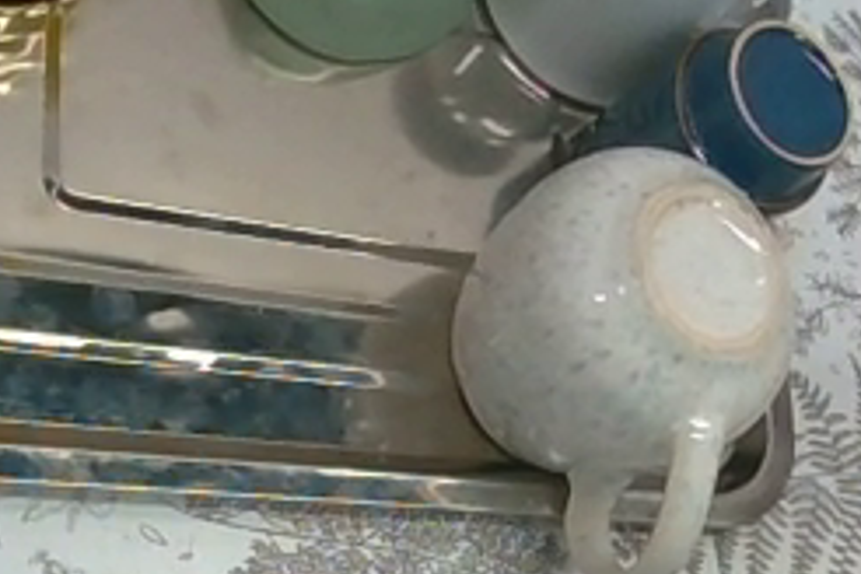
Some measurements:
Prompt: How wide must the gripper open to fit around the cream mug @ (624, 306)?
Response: Looks like 9.1 cm.

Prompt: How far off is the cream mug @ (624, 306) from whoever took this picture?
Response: Its depth is about 37.6 cm.

